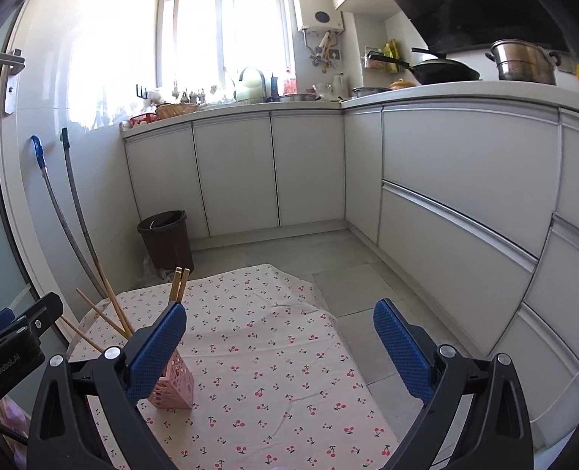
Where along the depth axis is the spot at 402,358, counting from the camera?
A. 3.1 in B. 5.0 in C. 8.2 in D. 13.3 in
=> A
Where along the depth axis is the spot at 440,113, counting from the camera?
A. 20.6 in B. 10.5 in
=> A
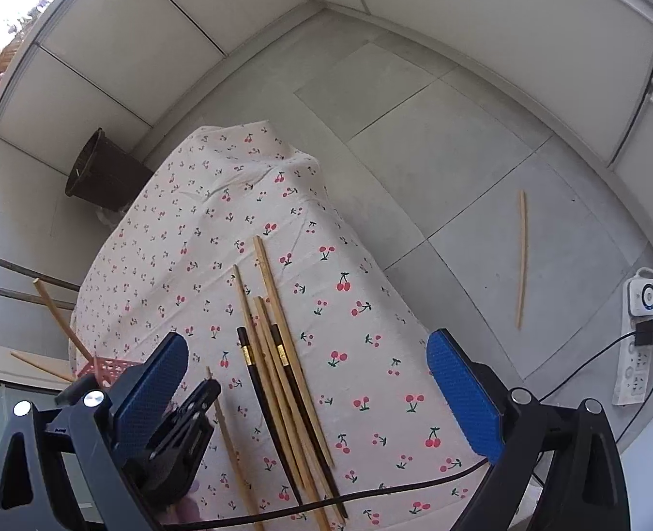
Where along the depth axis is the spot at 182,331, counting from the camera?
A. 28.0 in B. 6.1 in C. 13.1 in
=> C
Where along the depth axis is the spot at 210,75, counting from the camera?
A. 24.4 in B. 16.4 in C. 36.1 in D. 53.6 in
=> C
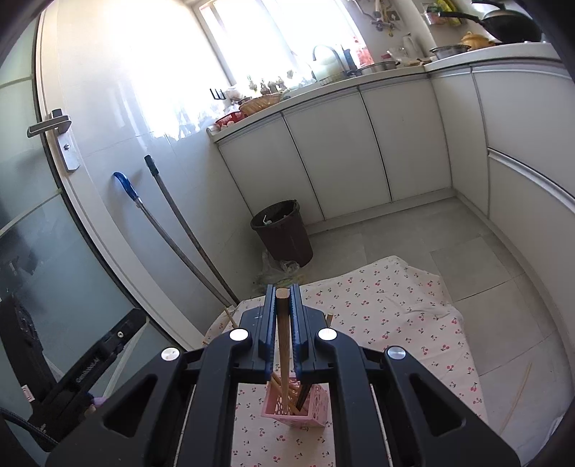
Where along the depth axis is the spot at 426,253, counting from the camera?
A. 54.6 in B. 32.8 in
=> B
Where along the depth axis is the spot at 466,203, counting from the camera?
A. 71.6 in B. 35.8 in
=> B
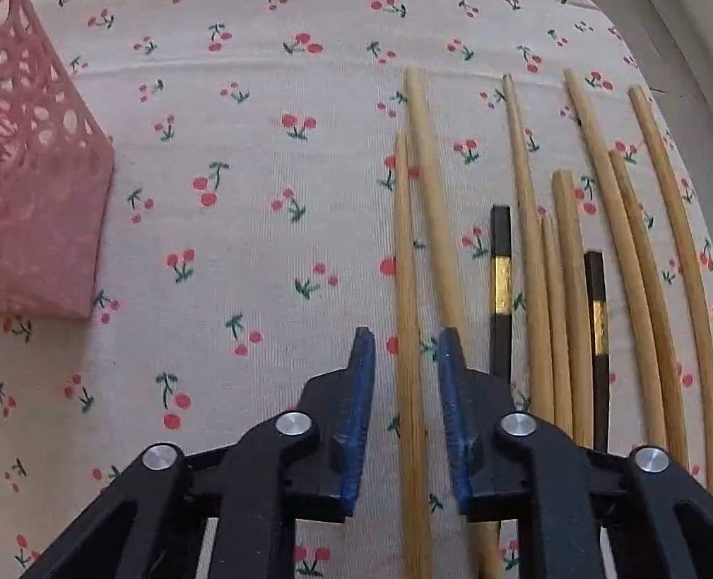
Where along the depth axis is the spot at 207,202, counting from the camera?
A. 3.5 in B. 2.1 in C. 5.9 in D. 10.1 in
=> C
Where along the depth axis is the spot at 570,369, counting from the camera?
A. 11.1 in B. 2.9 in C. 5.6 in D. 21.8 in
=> C
